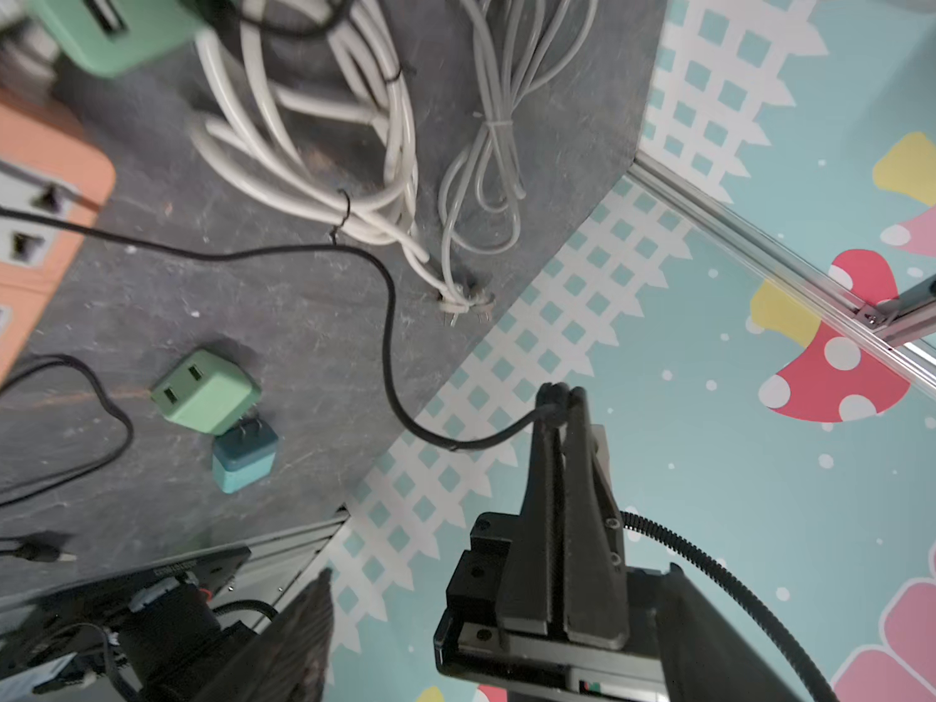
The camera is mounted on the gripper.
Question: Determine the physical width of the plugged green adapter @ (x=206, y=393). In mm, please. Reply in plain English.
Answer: The width of the plugged green adapter @ (x=206, y=393) is 51 mm.

